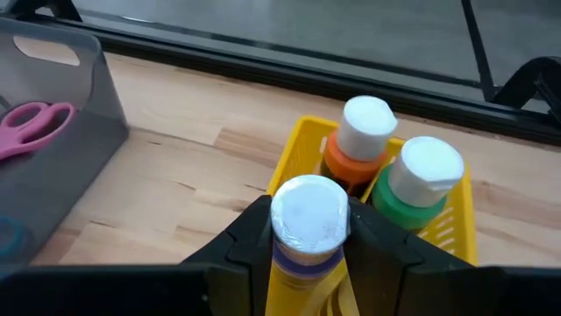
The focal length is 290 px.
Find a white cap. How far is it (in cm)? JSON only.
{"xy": [427, 167], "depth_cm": 12.1}
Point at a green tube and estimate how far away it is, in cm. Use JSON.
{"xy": [409, 216], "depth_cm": 13.3}
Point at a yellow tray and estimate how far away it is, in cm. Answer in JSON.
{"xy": [449, 233], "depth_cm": 17.1}
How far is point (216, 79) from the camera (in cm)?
30.6
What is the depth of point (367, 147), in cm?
14.3
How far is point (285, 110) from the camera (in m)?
0.28
